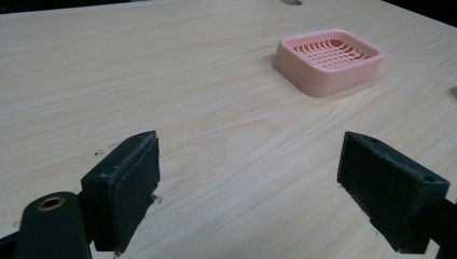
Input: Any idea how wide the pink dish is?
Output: about 13.0 centimetres
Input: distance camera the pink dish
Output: about 24.8 centimetres
